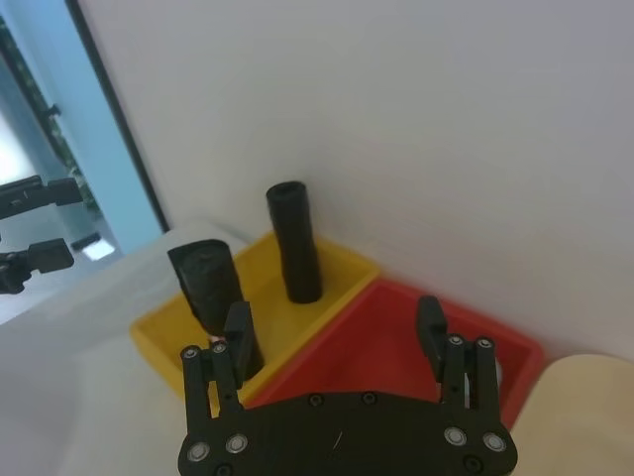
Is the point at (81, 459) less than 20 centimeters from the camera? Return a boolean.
false
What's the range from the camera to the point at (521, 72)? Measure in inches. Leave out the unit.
10.1
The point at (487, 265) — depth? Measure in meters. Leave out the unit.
0.360
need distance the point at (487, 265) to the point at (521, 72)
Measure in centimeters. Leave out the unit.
17.1
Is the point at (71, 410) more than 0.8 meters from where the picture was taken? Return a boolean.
false
